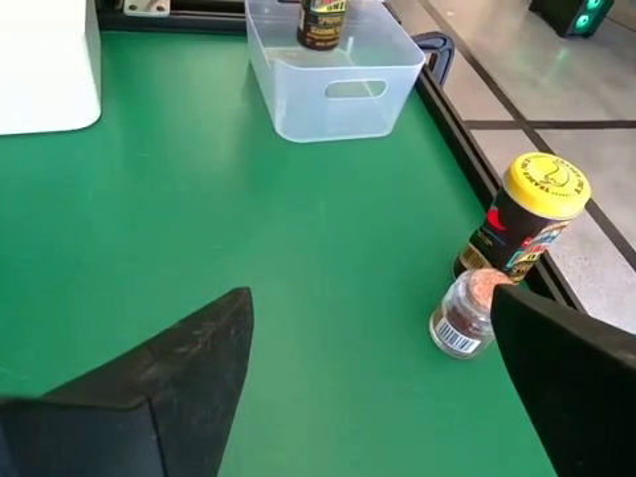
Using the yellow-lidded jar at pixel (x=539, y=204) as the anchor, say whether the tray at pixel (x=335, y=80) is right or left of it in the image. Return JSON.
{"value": "left"}
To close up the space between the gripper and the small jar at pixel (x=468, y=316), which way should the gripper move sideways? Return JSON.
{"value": "right"}
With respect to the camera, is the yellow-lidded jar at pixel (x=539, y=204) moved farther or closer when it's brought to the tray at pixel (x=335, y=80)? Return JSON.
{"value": "farther"}
